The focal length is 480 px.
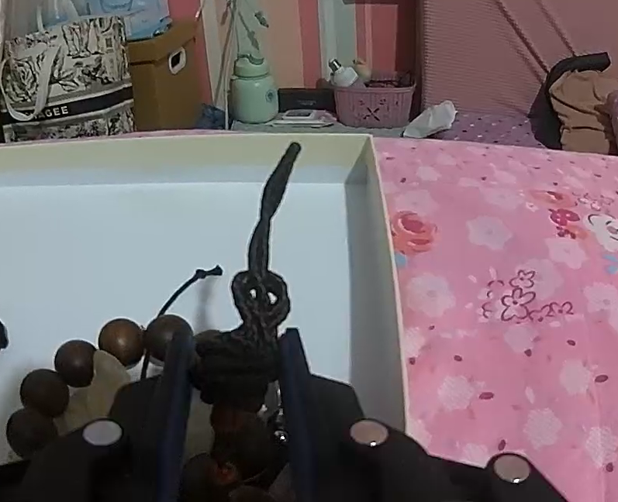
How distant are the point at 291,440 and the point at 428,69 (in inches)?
40.50

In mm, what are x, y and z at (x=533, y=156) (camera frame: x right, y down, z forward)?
(170, -66, 324)

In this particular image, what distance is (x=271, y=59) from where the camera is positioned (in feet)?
3.686

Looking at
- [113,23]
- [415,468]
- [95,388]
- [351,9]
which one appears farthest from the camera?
[351,9]

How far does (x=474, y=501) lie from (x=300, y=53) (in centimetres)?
117.1

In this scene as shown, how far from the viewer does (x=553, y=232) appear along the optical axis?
0.796ft

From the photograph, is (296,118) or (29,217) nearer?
(29,217)

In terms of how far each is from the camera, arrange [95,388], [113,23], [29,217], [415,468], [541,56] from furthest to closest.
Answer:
1. [541,56]
2. [113,23]
3. [29,217]
4. [95,388]
5. [415,468]

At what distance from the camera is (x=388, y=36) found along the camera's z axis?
3.536 ft

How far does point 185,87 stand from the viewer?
1.061m

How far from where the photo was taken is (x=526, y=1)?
88.7cm

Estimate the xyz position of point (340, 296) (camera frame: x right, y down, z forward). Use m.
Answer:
(0.015, 0.021, 0.224)

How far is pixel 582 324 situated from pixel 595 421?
0.050 meters

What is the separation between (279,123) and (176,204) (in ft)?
2.899

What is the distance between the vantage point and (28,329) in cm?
20.1

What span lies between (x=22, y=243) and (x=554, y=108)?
1020 millimetres

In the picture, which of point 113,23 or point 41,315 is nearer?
point 41,315

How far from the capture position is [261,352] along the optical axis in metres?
0.120

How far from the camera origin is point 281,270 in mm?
238

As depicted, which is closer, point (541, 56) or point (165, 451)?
point (165, 451)

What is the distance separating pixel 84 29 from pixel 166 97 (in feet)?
0.910

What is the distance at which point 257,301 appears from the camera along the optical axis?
13.1 centimetres

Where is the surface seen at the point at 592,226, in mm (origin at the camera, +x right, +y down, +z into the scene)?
(168, -11, 246)
